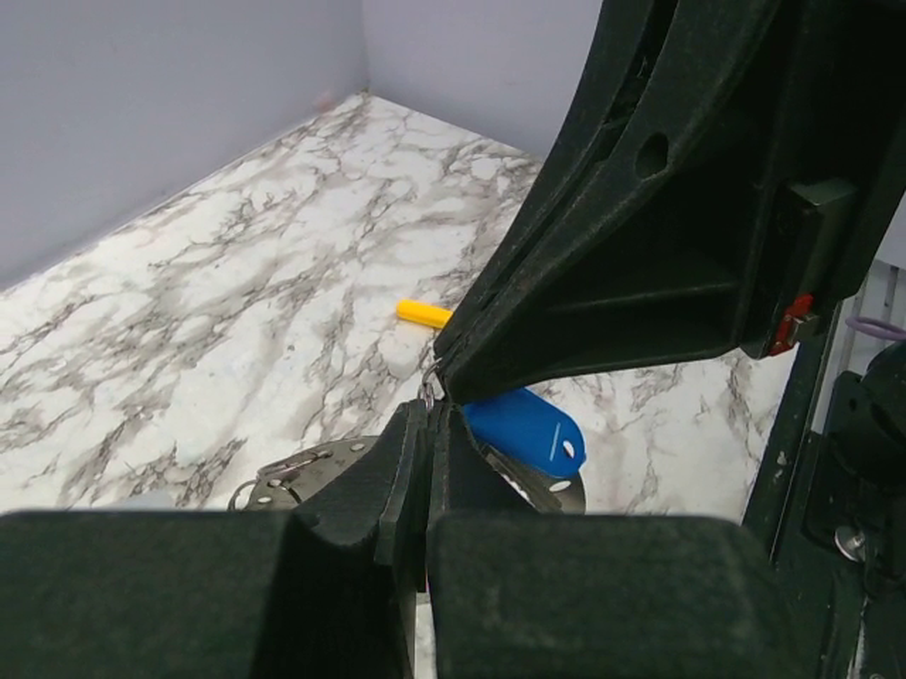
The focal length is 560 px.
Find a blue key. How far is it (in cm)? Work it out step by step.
Pixel: (530, 430)
Edge pixels: (481, 400), (582, 463)
Span in the image = √((582 − 481)² + (463 − 400)²) = 119 px
True span ≈ 3.4 cm
Depth = focal length × true span / span in the image = 560 × 3.4 / 119 = 16.0 cm
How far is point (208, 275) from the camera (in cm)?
59.2
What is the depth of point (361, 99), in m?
0.87
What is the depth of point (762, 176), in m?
0.11
